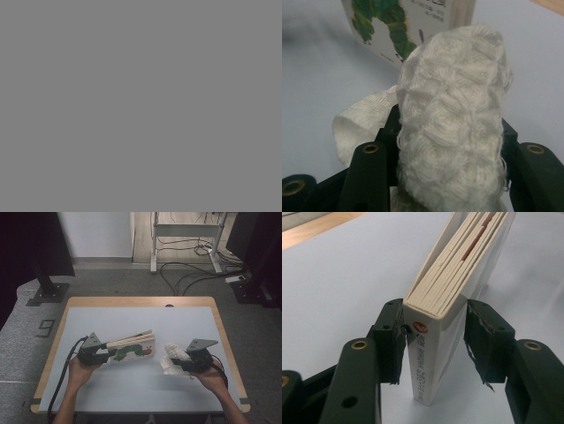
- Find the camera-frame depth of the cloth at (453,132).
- 66 mm.
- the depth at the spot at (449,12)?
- 154 mm.
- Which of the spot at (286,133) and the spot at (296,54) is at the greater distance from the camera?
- The spot at (296,54).
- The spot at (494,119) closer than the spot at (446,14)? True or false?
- True.
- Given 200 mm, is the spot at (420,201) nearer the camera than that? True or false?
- True.
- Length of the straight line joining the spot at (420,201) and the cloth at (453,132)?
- 27 mm.
